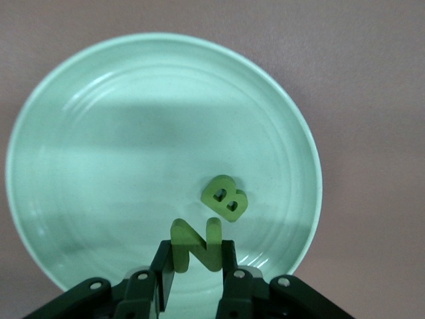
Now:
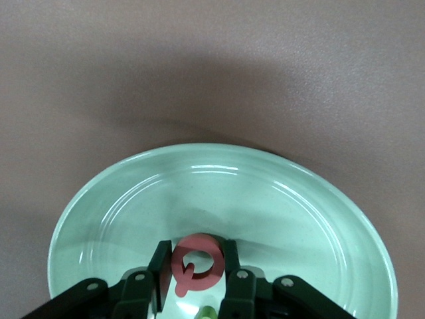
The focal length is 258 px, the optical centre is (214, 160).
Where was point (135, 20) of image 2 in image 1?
out of view
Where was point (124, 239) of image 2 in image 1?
[78, 174]
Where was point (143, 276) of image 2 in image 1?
on the gripper
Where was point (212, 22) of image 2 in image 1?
out of view
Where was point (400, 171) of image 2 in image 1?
[289, 36]
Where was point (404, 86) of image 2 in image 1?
out of view
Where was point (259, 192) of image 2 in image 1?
[178, 88]
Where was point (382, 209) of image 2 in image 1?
[287, 76]
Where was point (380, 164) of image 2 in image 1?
[271, 35]
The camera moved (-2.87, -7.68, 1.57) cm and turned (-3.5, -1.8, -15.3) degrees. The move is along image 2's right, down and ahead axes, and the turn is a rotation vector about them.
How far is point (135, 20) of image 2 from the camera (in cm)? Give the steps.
Same point in image 1: out of view, so can't triangulate
Depth ≈ 12.9 cm
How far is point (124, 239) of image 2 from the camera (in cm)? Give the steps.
Same point in image 1: (78, 174)
Lens distortion: small
With the camera's turn undone = (78, 174) rotated by (3.5, 1.8, 15.3) degrees = (91, 123)
Parallax in y = 123 - 239 = -116 px
Pixels from centre = 123 - 160 = -37 px
Depth = (focal length · move down - pixels from centre · move ahead) / parallax = (258 · (-7.68) - (-37) · 1.57) / (-116) = (-1981.44 - (-58.09)) / (-116) = -1923.35 / (-116) = 16.6 cm
